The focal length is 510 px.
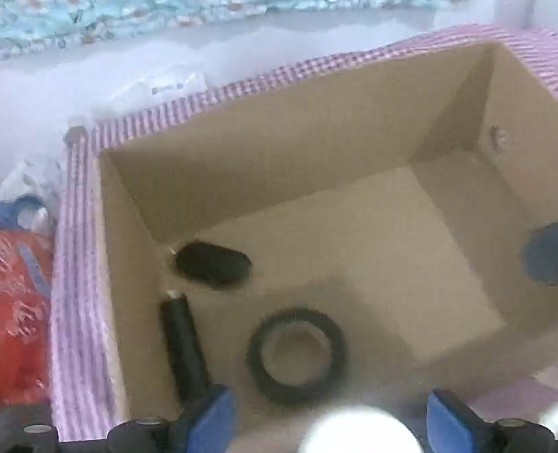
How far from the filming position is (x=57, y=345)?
1.098 ft

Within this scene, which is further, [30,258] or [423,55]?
[30,258]

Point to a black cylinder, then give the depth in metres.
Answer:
(184, 351), 0.303 metres

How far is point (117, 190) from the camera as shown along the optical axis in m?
0.312

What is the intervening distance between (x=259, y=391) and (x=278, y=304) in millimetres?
61

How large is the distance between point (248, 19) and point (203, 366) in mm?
747

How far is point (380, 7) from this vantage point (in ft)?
3.020

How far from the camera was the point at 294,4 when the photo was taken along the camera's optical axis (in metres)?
0.865

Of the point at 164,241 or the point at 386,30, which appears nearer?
the point at 164,241

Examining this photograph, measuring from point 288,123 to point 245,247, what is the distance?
9.4cm

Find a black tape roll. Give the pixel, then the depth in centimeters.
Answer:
(298, 356), 30.4 centimeters

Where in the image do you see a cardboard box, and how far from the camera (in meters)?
(303, 150), 0.355 meters

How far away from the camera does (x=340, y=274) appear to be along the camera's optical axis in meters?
0.339

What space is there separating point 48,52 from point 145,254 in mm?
679

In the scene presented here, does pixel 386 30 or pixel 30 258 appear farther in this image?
pixel 386 30

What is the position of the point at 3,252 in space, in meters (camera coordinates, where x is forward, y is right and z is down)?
(0.745, -0.450, 0.033)

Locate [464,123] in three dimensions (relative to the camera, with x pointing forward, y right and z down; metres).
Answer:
(0.376, 0.143, -0.083)

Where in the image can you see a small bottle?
[556, 416]

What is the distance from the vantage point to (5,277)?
2.287ft

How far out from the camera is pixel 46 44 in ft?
2.585

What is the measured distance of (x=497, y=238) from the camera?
1.103 feet
